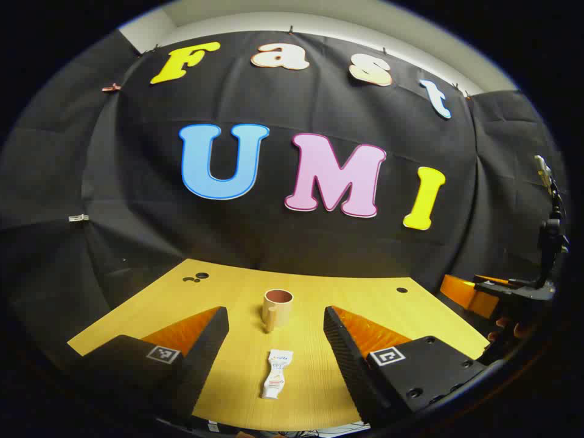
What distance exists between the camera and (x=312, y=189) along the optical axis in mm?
669

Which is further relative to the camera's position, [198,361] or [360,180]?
[360,180]

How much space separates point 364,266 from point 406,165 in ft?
1.655

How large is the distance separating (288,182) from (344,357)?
2.049 ft

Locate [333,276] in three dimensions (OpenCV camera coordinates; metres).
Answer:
(0.181, 0.281, 0.798)

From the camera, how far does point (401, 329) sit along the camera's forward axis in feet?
1.412

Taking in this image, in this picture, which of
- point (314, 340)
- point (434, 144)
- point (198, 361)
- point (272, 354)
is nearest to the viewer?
point (198, 361)

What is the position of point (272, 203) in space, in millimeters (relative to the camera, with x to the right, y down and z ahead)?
(-69, -62, 682)

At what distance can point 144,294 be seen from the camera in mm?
440

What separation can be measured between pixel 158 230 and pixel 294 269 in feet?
1.998

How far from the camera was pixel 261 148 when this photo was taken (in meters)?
0.625

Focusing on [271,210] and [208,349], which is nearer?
[208,349]

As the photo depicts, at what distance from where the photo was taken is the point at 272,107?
0.581 metres

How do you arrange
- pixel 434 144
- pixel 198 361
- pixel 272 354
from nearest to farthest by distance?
pixel 198 361 → pixel 272 354 → pixel 434 144

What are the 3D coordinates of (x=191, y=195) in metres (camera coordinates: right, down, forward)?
(-0.371, -0.102, 0.653)

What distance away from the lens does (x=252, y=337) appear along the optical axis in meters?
0.384

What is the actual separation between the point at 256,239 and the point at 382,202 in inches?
20.06

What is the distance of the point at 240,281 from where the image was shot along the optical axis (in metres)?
0.677

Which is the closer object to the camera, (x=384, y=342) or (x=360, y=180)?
(x=384, y=342)

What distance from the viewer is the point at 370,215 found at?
701 mm

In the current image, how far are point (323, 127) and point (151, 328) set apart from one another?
867mm

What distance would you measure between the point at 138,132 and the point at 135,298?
722 millimetres

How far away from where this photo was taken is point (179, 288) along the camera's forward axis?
53.9cm
